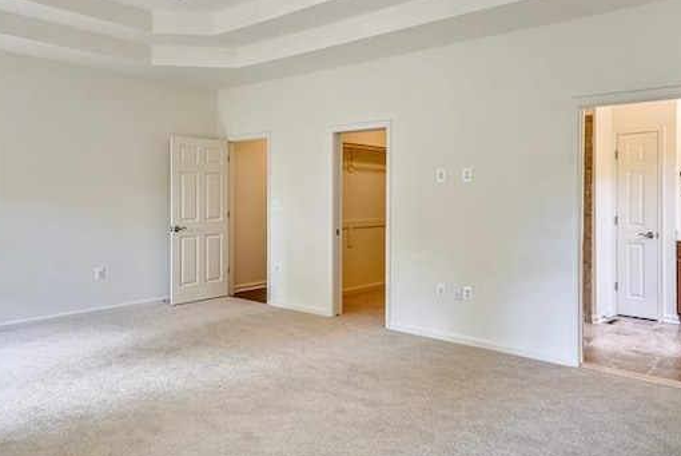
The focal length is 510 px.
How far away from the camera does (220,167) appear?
676cm

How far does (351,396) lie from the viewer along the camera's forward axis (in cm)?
335

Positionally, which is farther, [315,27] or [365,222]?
[365,222]

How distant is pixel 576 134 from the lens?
3.81 metres

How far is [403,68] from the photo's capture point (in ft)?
15.9

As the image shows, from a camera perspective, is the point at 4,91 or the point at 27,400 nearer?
the point at 27,400

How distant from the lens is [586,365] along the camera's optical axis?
152 inches

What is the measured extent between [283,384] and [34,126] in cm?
381

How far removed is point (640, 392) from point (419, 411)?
153cm

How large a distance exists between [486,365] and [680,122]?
11.5 feet

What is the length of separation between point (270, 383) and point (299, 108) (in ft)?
10.8

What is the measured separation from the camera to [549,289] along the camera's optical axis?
398 centimetres

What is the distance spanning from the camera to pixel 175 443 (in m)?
2.77

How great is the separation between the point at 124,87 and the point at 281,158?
1.92 m

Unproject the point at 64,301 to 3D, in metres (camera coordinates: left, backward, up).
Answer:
(2.92, -5.63, -0.78)

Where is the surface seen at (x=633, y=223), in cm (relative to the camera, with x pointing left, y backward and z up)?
(-322, -547, 4)

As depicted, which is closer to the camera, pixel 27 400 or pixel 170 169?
pixel 27 400

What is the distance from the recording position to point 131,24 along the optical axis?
4870mm

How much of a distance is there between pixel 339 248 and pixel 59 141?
313 centimetres

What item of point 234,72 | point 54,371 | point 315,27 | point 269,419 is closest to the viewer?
point 269,419

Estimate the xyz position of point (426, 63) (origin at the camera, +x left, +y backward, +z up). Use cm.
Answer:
(-80, -468, 151)

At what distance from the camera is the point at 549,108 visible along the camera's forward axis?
3.93 m

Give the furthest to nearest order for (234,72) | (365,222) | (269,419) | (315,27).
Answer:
(365,222), (234,72), (315,27), (269,419)
